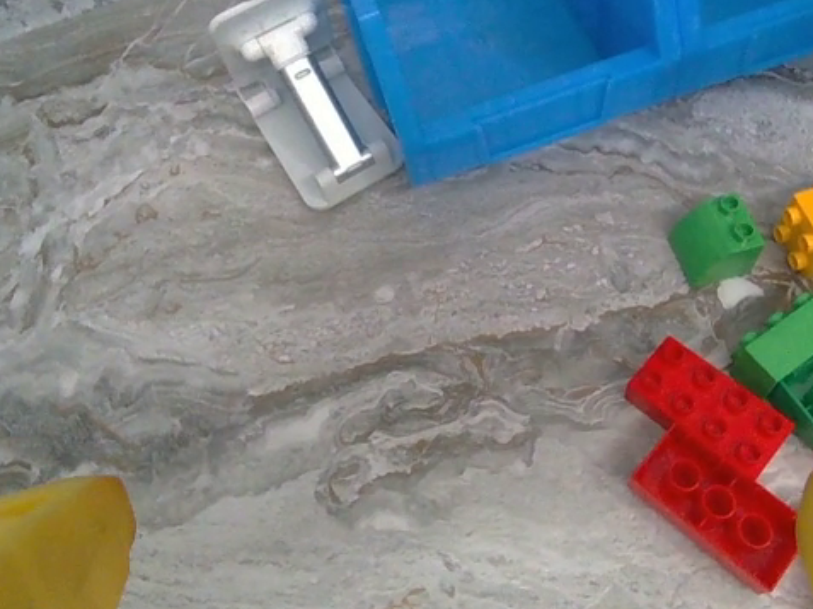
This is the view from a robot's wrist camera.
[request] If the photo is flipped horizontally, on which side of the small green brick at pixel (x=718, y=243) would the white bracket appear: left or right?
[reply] right
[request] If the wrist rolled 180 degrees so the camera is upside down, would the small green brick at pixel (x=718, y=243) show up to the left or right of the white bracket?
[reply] left
